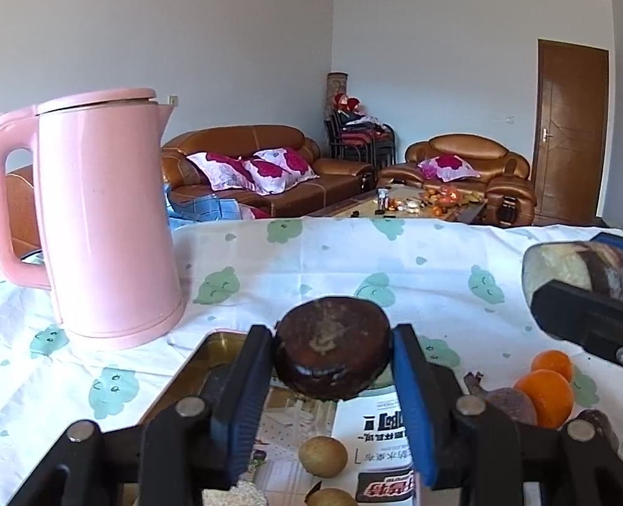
Q1. How far does the pink kettle @ (108, 219) sit from the tray @ (194, 367) in metres? Return JSON.
A1. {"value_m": 0.15}

Q2. How far does pixel (430, 26) sit from the white tablecloth @ (281, 274) in metres? Return JSON.
A2. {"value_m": 4.48}

Q3. How far does pixel (362, 322) sit from pixel (404, 65) in metres? Return JSON.
A3. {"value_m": 4.64}

Q4. How far does pixel (549, 121) sit from pixel (503, 348) in metres? Return JSON.
A4. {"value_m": 4.25}

Q5. How far does pixel (609, 122) sit from pixel (546, 28) in metres? Return JSON.
A5. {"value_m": 1.28}

Q6. How far from the camera would you say the pink kettle @ (108, 219) is in metres? Return JSON.
A6. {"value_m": 0.29}

Q7. Does the camera see pixel (549, 121) from a shorter distance than pixel (503, 348)? Return JSON.
A7. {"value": false}

Q8. Does the tray @ (194, 367) fall at a range of less than 0.5 m from the camera? Return JSON.
A8. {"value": true}

